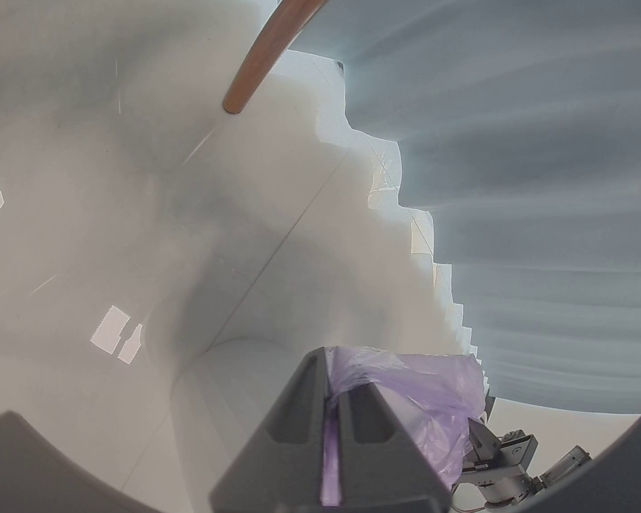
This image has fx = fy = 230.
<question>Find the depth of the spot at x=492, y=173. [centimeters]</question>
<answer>29.3</answer>
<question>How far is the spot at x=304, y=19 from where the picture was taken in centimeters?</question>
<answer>11.4</answer>
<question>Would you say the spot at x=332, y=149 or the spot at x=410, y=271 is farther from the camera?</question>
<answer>spot at x=410, y=271</answer>
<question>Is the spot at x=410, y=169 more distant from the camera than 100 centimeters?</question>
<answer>No.</answer>
